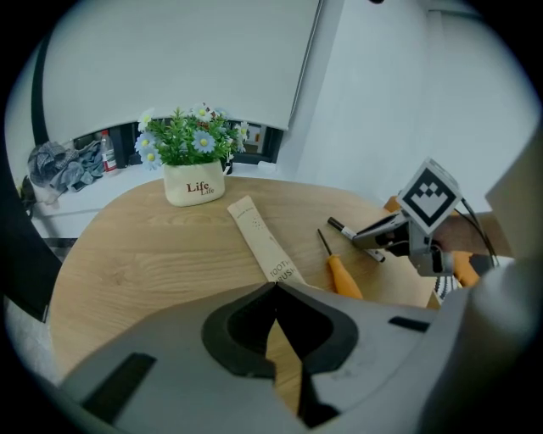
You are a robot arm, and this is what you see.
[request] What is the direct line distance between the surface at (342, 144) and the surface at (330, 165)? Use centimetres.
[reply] It comes to 12.6 cm.
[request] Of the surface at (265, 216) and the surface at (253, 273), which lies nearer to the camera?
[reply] The surface at (253, 273) is the nearer one.
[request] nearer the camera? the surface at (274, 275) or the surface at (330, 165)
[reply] The closer one is the surface at (274, 275).
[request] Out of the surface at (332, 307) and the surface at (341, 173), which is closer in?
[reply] Pretty sure it's the surface at (332, 307).
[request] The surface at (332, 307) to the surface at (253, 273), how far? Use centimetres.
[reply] I'd say 10.5 cm.
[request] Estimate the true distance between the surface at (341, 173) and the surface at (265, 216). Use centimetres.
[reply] Around 63.0 cm.
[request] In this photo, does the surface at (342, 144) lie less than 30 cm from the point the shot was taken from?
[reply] No
